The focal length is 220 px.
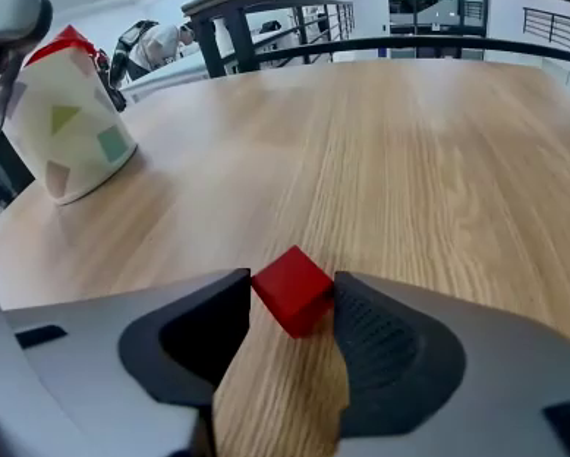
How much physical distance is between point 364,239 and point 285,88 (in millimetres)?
347

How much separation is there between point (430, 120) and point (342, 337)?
0.237 m

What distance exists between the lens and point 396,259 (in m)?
0.129

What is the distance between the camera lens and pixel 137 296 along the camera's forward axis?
0.077 m

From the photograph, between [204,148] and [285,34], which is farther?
[285,34]

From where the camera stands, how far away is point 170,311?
73 millimetres

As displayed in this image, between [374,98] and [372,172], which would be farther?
[374,98]

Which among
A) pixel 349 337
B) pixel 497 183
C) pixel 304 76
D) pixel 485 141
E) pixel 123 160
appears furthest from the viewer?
pixel 304 76

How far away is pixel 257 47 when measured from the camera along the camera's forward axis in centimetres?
84.7

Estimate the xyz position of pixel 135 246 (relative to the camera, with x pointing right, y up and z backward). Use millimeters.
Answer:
(-133, -22, -184)

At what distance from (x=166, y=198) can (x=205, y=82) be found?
524mm

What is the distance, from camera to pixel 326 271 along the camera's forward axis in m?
0.137

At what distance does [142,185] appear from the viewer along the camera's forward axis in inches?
9.70

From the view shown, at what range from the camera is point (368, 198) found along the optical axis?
6.37 inches

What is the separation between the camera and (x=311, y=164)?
20.2 centimetres

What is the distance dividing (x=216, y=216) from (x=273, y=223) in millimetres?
53

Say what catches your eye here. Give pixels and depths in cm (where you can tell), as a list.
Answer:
- container (71, 131)
- small red block (296, 286): 11.9 cm

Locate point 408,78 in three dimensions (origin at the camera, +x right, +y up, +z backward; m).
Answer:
(0.215, 0.246, -0.288)
